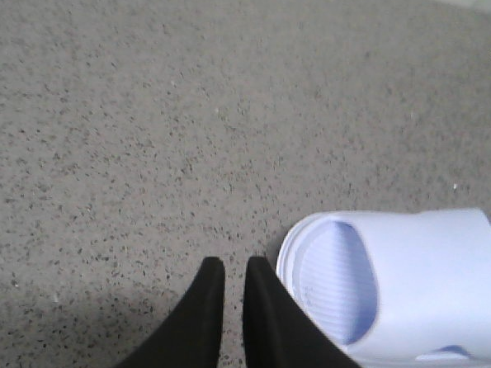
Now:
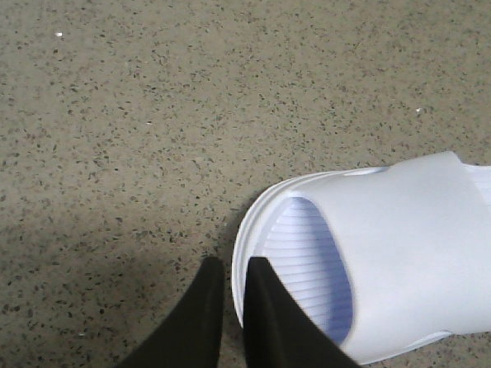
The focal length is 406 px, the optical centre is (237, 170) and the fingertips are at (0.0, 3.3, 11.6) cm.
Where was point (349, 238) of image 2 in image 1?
[380, 256]
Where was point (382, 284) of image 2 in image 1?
[402, 297]
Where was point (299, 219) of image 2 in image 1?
[339, 239]
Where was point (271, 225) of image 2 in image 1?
[314, 237]
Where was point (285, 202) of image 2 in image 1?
[328, 223]
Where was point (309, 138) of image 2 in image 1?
[355, 188]
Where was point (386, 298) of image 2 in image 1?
[404, 309]
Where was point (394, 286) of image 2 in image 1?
[412, 300]
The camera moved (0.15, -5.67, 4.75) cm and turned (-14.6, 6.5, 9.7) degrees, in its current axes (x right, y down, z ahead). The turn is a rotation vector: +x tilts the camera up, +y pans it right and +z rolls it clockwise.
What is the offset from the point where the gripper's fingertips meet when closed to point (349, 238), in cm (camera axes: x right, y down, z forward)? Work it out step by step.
Match in image 1: (380, 256)
Lens distortion: small
With the camera's turn undone = (380, 256) rotated by (14.6, -6.5, -9.7) degrees = (332, 130)
Parallax in y = 130 - 238 = -108 px
Pixels from centre = 130 - 170 = -40 px
Depth = (focal length · move down - pixels from centre · move ahead) / parallax = (406 · (-5.67) - (-40) · 4.75) / (-108) = (-2302.02 - (-190)) / (-108) = -2112.02 / (-108) = 19.6 cm
Right of the camera = (x - centre x) · depth / focal length = (349 - 237) · 19.6 / 406 = 5.4 cm
Down from the camera = (y - centre y) · depth / focal length = (238 - 170) · 19.6 / 406 = 3.3 cm
Offset = (right, down, depth) - fingertips = (5.4, 3.3, 19.6) - (0.0, 3.3, 11.6) = (5.4, 0.0, 8.0) cm
Between the fingers? no
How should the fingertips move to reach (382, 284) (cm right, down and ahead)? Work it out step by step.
Match in image 1: (402, 297)
Lens distortion: small
With the camera's turn undone = (402, 297) rotated by (14.6, -6.5, -9.7) degrees = (355, 164)
Parallax in y = 164 - 284 = -120 px
Pixels from centre = 164 - 170 = -6 px
Depth = (focal length · move down - pixels from centre · move ahead) / parallax = (406 · (-5.67) - (-6) · 4.75) / (-120) = (-2302.02 - (-28.5)) / (-120) = -2273.52 / (-120) = 18.9 cm
Right of the camera = (x - centre x) · depth / focal length = (382 - 237) · 18.9 / 406 = 6.8 cm
Down from the camera = (y - centre y) · depth / focal length = (284 - 170) · 18.9 / 406 = 5.3 cm
Offset = (right, down, depth) - fingertips = (6.8, 5.3, 18.9) - (0.0, 3.3, 11.6) = (6.8, 2.0, 7.3) cm
Between the fingers? no
